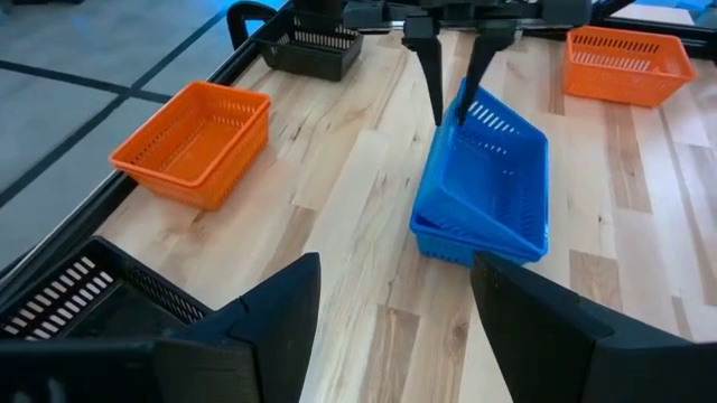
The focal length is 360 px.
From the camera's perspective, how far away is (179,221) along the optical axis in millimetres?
400

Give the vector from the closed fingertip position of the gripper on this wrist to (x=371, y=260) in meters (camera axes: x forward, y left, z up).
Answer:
(0.259, 0.001, -0.036)

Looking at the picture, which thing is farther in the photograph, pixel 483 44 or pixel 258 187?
pixel 258 187

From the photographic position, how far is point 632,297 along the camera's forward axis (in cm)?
33.9

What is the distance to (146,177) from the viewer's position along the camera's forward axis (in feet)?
1.22

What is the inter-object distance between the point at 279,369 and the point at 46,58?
9.828 ft

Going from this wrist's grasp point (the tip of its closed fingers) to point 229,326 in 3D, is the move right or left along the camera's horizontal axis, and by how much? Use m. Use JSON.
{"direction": "left", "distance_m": 0.033}

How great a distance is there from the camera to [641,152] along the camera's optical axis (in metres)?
0.46

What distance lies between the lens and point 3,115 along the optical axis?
72.86 inches

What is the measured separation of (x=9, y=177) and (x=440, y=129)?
2.04m

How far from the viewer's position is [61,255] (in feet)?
1.20

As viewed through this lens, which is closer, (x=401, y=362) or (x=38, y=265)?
(x=401, y=362)

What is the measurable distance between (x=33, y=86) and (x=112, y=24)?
754mm

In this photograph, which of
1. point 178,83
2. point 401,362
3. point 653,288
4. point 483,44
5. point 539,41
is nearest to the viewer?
point 483,44

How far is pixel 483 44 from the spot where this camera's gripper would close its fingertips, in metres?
0.24

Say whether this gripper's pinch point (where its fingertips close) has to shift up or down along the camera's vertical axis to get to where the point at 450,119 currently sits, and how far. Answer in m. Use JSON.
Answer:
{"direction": "up", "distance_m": 0.100}

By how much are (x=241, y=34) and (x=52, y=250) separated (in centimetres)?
47.8

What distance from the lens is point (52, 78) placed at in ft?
6.76

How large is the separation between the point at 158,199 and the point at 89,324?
0.15 m

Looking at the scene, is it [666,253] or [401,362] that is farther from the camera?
[666,253]

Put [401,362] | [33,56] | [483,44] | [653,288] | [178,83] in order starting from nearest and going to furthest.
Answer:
1. [483,44]
2. [401,362]
3. [653,288]
4. [178,83]
5. [33,56]

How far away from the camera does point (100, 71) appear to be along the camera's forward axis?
211.0cm

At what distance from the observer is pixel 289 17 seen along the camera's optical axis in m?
0.62

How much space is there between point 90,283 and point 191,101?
0.785 ft

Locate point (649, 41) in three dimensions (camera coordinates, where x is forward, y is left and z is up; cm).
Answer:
(54.4, -43.5, 24.8)

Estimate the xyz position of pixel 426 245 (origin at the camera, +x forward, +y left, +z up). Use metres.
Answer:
(0.345, -0.061, -0.038)

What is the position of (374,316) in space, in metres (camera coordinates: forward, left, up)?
(0.332, -0.012, -0.101)
